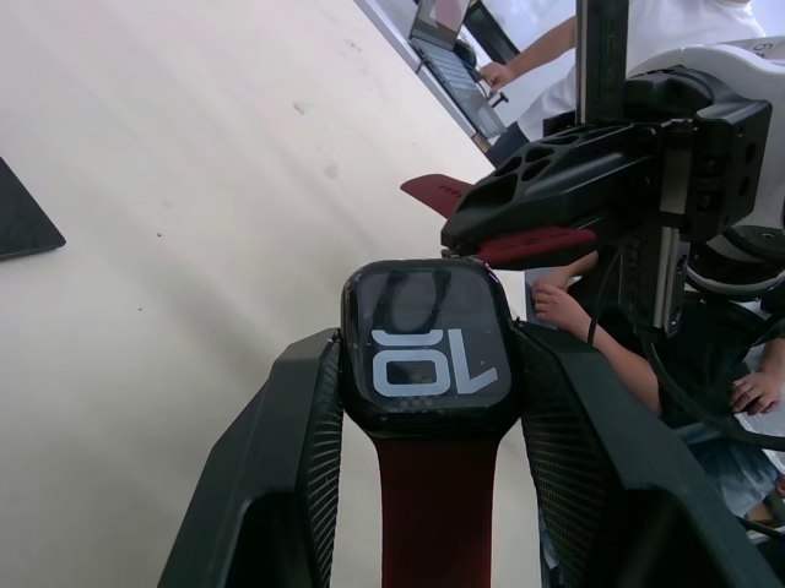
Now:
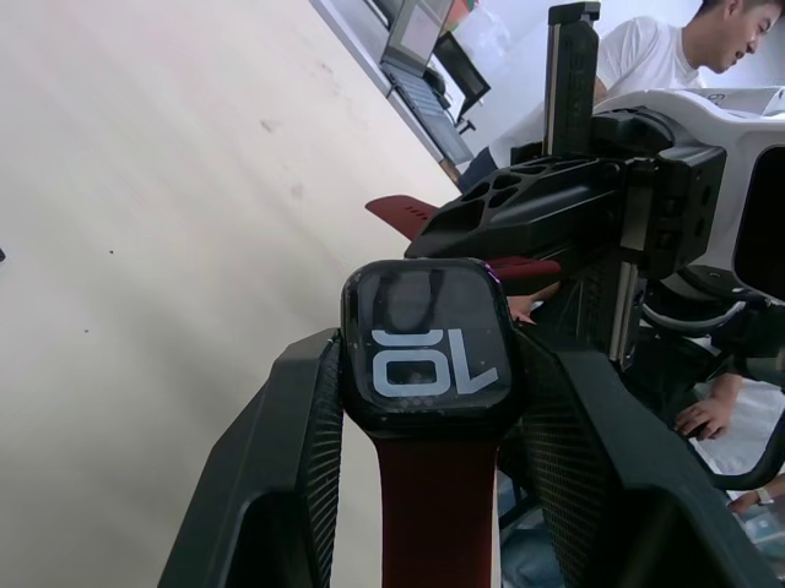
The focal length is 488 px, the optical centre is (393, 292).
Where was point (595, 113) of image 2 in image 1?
[629, 76]
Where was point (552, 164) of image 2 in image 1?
[585, 133]
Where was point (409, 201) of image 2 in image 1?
[442, 180]
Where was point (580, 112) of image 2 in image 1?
[613, 76]
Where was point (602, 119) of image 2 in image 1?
[636, 82]
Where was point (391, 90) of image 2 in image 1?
[421, 65]
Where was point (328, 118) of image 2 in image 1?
[358, 97]
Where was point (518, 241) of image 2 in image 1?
[554, 207]
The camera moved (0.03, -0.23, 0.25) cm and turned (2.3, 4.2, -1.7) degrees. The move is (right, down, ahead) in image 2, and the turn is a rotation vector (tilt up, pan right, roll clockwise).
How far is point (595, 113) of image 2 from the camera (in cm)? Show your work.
Match in image 1: (629, 76)
Lens distortion: small
Without the rotation = (629, 76) rotated by (-2.3, -4.2, 1.7) degrees = (589, 112)
Shift in x = 589 - 595 = -6 px, too small to triangulate
Depth ≈ 15.1 cm
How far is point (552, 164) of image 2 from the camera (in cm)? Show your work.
Match in image 1: (585, 133)
Lens distortion: small
Without the rotation = (585, 133) rotated by (-2.3, -4.2, 1.7) degrees = (547, 163)
Shift in x = 547 - 552 = -5 px, too small to triangulate
Depth ≈ 12.7 cm
